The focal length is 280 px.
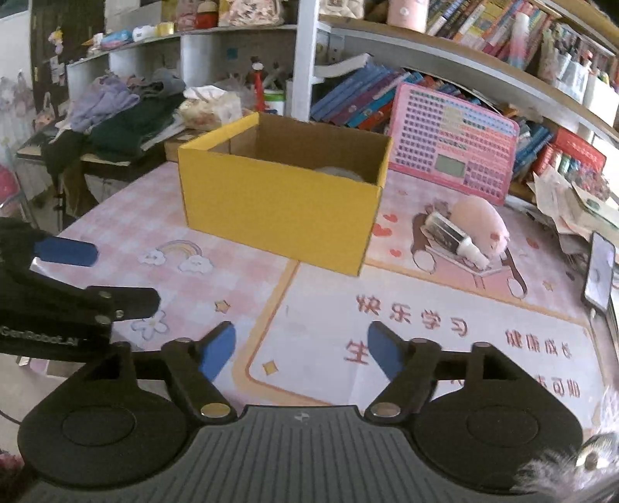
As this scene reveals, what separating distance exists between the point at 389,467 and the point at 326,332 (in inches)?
9.30

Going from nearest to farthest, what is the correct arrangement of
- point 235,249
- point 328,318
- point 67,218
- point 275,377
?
1. point 275,377
2. point 328,318
3. point 235,249
4. point 67,218

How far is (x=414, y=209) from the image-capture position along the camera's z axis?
1.572 ft

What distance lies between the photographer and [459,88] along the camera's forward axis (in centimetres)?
53.1

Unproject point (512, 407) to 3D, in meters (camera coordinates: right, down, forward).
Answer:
(0.050, 0.035, 0.047)

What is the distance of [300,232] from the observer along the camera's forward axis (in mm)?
319

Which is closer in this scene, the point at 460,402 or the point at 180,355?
the point at 460,402

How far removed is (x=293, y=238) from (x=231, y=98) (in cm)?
41.6

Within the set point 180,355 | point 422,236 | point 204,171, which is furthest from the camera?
point 422,236

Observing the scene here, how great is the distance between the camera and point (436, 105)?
53.6 centimetres

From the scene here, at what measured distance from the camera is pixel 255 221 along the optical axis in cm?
33.2

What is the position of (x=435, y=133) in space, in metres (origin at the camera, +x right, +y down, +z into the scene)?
(0.307, -0.278, 0.555)

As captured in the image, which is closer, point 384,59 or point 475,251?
point 475,251

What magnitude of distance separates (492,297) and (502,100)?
2.114 ft

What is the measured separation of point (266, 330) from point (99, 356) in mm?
200

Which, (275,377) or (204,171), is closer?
(275,377)

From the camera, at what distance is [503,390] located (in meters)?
0.053

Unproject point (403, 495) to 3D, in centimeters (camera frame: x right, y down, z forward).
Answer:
(1.7, 3.8, 3.3)

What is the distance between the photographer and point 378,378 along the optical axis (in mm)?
237

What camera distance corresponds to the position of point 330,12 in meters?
0.466

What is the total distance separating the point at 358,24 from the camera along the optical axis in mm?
462

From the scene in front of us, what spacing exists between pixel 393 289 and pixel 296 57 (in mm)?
550

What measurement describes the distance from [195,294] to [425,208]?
413 millimetres
